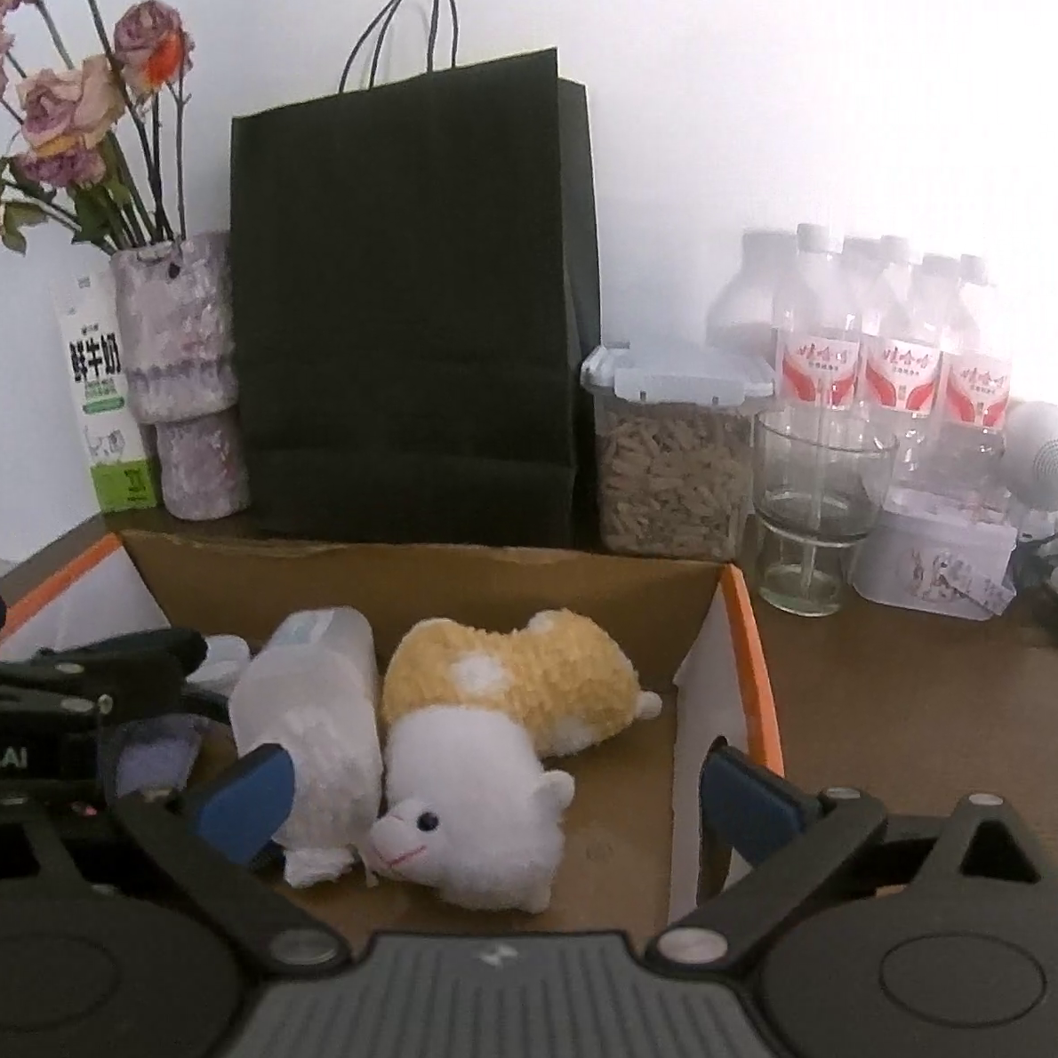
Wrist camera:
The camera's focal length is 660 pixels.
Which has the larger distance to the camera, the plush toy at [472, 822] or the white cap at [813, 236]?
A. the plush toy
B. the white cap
B
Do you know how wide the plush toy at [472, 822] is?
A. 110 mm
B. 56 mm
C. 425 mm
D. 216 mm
B
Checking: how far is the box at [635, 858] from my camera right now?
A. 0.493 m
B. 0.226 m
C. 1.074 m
B
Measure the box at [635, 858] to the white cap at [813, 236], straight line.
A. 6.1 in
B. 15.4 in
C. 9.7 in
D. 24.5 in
B
